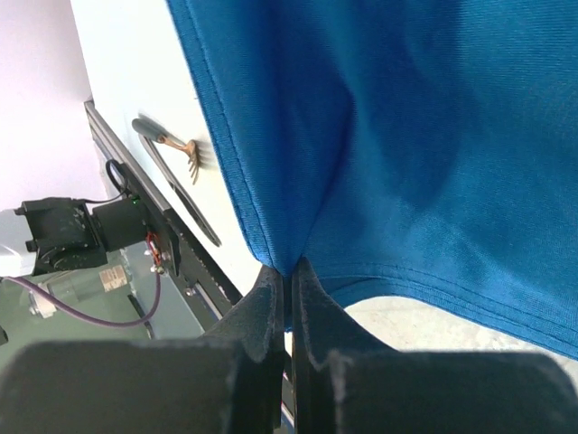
The point at x=567, y=181 appears at a camera distance of 103 millimetres.
Along the camera's viewing axis, the point at x=280, y=51 is 133 millimetres out.
The camera sees the point at x=577, y=165 at a depth of 100 millimetres.
The z-distance from the camera to the point at x=319, y=152 is 141 millimetres.
From where the picture was taken, the point at x=329, y=76 is about 140 millimetres away.
The depth of the point at x=547, y=311 is 121 millimetres.
In this image, the depth of the point at x=302, y=117 is roughly 138 millimetres.
